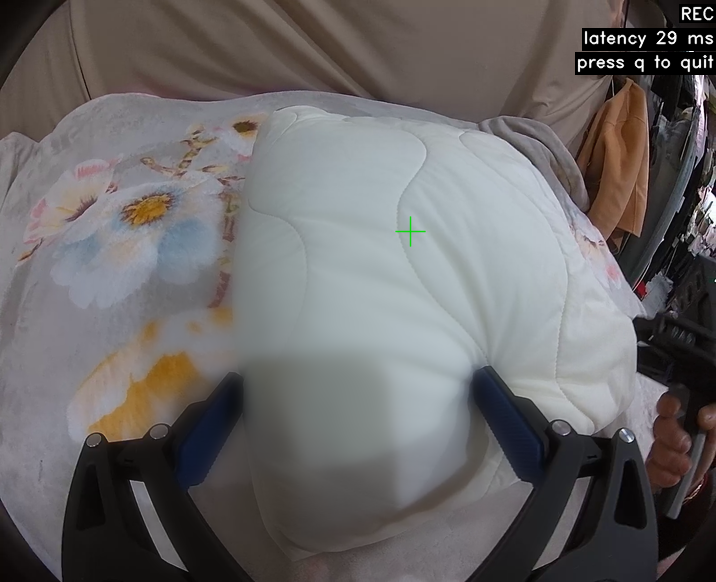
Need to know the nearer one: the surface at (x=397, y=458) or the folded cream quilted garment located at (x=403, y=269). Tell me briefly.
Closer: the surface at (x=397, y=458)
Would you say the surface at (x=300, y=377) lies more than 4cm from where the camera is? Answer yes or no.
Yes.
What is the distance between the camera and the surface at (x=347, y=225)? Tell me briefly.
Depth: 11cm.
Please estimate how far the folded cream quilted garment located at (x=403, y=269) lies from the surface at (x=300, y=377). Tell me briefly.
It's about 6cm.
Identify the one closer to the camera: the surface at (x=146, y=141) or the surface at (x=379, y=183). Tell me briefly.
The surface at (x=379, y=183), it seems.
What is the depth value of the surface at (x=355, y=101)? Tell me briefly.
Estimated at 44cm.
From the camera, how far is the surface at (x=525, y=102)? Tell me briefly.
Around 47cm.
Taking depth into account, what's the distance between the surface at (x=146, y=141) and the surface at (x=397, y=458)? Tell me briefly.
Straight line: 51cm.
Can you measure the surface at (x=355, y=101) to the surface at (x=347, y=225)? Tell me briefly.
They're about 47cm apart.
